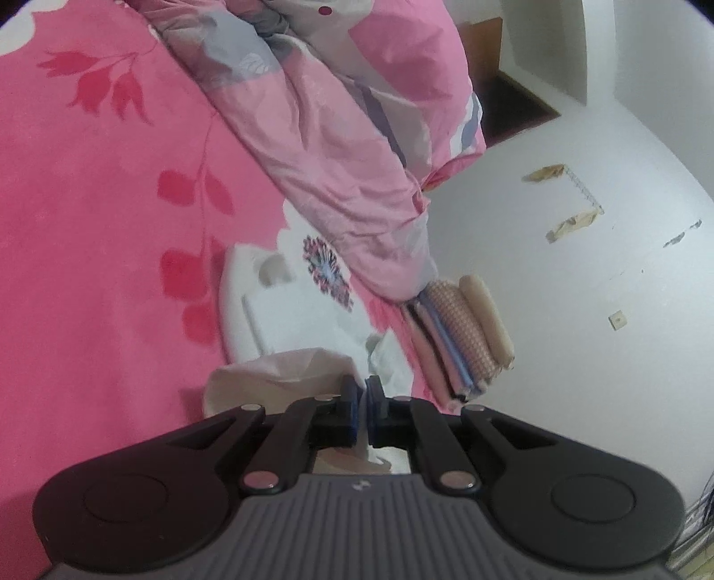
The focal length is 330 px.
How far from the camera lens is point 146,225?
19.0 centimetres

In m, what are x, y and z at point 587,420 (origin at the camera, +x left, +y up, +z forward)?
(-1.123, -0.564, 1.273)

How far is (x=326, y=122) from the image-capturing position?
1.675 feet

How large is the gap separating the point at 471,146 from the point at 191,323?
0.842 metres

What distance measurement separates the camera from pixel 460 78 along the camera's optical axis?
0.570m

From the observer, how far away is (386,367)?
0.459 metres

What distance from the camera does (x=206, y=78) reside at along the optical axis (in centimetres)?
33.5

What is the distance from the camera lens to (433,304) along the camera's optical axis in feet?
2.772

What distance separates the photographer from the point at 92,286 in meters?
0.133

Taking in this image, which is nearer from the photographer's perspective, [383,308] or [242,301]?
[242,301]

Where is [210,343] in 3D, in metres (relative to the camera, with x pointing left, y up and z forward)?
(0.099, -0.026, 0.205)

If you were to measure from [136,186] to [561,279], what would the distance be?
186.4cm

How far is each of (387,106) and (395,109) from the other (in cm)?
1.6

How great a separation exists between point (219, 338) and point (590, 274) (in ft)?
6.157

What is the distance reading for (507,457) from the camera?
2.57 inches

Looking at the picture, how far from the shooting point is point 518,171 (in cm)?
187.4

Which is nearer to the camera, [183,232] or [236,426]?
[236,426]

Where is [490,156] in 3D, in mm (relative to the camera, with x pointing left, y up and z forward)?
(-912, 1025, 2005)

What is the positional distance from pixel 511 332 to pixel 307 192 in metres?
1.448

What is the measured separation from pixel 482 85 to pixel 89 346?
115.30 inches

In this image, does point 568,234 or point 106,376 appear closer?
point 106,376

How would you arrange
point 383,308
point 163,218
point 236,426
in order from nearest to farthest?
point 236,426 < point 163,218 < point 383,308

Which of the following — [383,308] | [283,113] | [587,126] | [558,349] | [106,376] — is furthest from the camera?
[587,126]
